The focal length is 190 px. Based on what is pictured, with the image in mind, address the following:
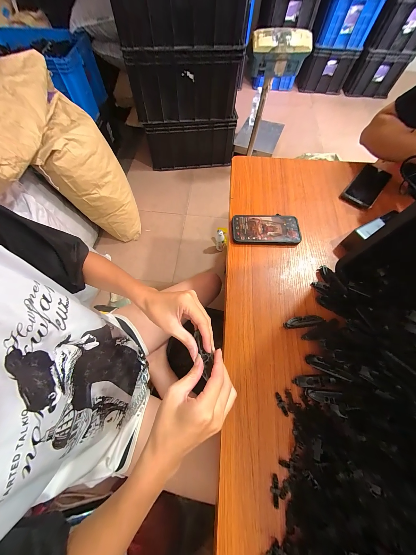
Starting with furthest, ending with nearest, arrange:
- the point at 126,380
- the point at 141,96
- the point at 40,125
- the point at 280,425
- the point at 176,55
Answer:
the point at 141,96 > the point at 176,55 > the point at 40,125 > the point at 126,380 > the point at 280,425

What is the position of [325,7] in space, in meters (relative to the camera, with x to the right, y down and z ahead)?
(0.925, -2.117, 1.551)

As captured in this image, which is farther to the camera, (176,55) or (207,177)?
(207,177)

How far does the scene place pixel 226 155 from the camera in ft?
5.02

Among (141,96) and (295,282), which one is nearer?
(295,282)

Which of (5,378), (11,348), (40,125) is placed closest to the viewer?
(5,378)

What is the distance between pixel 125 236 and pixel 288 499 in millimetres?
1226

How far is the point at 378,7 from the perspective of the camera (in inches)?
58.75

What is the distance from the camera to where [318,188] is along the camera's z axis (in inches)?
21.71

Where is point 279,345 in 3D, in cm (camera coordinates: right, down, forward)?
(13.5, 13.0, 37.3)

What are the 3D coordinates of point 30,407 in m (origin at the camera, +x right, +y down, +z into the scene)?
(-0.200, 0.146, 0.212)

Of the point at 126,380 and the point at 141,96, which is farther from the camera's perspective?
the point at 141,96

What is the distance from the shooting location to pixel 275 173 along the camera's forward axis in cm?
57.3

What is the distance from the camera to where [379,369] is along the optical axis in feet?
1.09

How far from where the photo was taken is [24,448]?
0.20m

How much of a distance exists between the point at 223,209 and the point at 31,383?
129.2 cm

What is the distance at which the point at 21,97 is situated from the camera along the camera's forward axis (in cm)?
67.5

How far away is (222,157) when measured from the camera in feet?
5.09

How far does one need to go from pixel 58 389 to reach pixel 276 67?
1384 mm

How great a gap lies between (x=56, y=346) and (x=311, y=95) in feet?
9.72

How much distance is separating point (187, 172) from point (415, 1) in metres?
2.05

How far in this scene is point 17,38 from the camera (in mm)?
1243

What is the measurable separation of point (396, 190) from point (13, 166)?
1.06 metres
